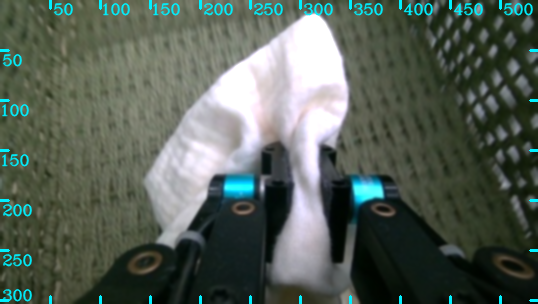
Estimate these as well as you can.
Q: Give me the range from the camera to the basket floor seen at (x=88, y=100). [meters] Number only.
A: 0.183
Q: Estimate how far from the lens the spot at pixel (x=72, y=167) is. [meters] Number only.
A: 0.168
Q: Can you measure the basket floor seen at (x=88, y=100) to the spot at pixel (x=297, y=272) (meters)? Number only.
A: 0.179
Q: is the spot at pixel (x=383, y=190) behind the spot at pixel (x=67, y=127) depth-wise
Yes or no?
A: no
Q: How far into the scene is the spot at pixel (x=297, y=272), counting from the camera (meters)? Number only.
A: 0.080
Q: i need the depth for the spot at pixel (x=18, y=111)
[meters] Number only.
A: 0.158
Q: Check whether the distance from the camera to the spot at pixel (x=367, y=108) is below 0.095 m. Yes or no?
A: no
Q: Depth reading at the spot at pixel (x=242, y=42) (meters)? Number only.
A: 0.193
